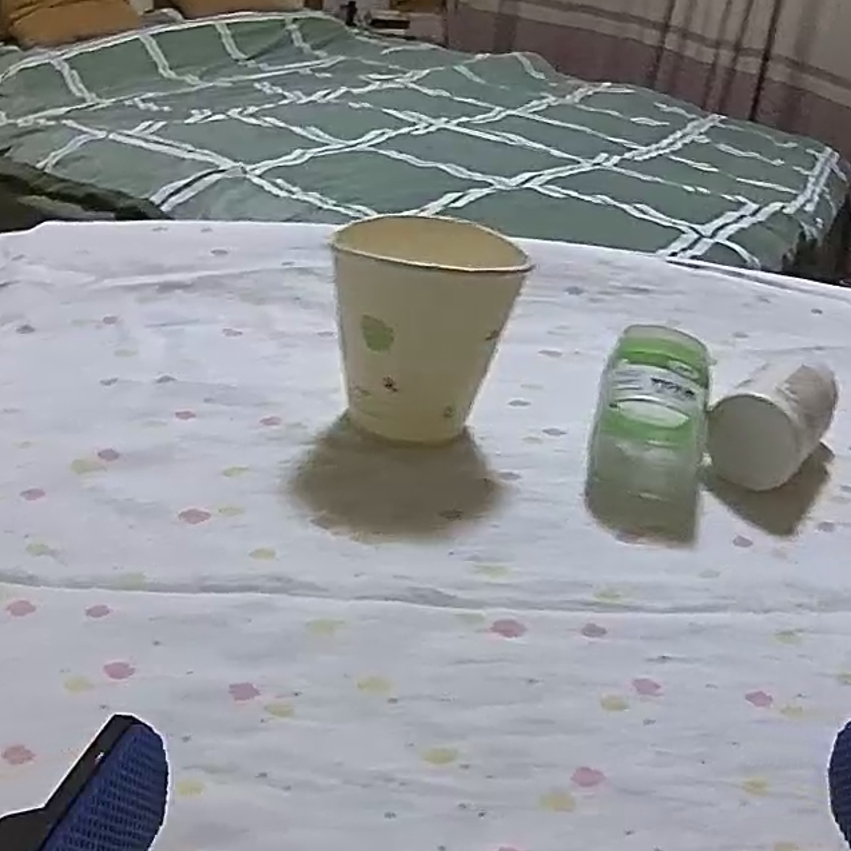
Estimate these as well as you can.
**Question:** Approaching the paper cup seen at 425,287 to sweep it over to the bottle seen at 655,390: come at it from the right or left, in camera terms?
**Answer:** left

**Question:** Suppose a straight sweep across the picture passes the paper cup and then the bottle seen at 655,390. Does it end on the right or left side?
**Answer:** right

